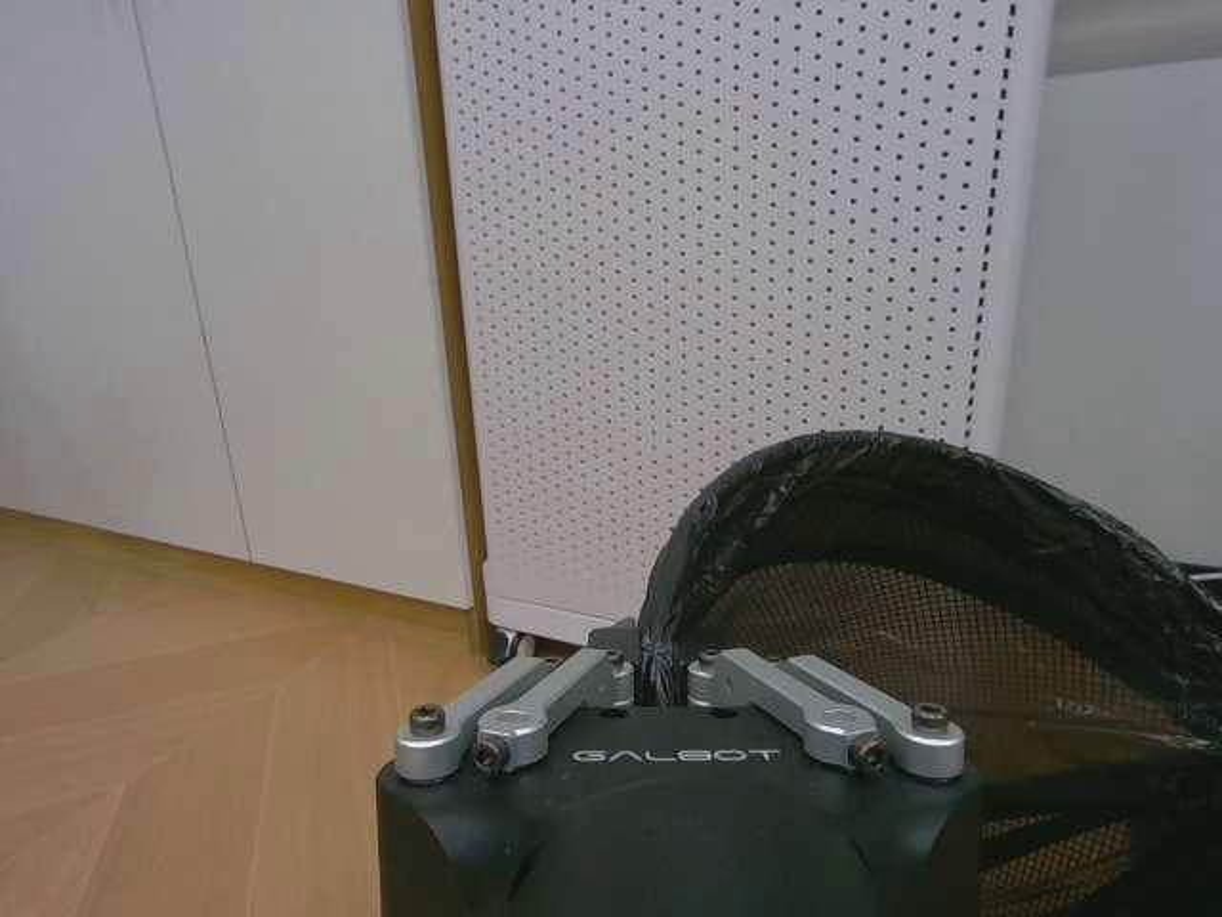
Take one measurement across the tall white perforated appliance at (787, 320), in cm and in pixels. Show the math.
Real size ≈ 53.0 cm
Opposite edges: (466, 320), (1011, 320)
Size in pixels = 1011 - 466 = 545 px
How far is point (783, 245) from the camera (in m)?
0.659
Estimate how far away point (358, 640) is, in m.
1.024
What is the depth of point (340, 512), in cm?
98.5
